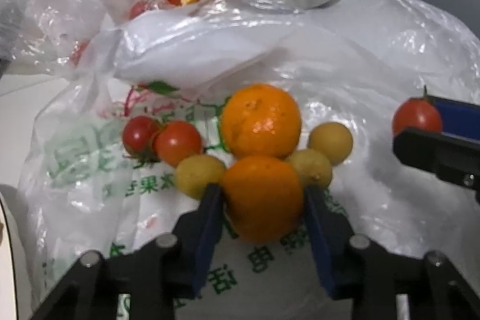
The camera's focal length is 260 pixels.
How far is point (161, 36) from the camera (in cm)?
11.8
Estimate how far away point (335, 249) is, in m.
0.07
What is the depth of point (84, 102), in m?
0.11
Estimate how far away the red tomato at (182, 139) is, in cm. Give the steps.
True span: about 2.7 cm
Edge pixels: (156, 154), (197, 131)
Span in the image = sqrt((197 - 156)^2 + (154 - 131)^2) = 47 px
Distance = focal length * true span / span in the image = 260 * 2.7 / 47 = 14.9 cm
